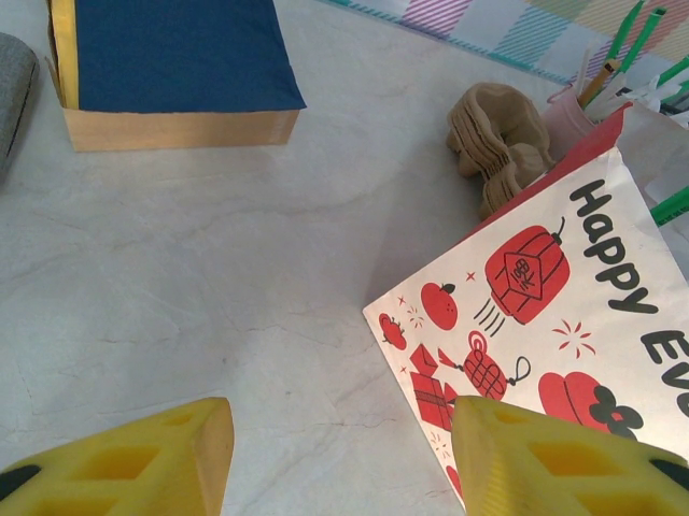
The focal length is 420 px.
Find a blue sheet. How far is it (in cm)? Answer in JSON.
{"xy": [154, 56], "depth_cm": 40.7}
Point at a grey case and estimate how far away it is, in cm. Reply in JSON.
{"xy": [17, 59], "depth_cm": 35.4}
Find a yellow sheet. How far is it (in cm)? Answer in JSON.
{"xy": [62, 32], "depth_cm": 38.5}
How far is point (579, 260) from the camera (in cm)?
21.0
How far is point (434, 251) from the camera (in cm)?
48.0
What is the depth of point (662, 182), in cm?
27.2
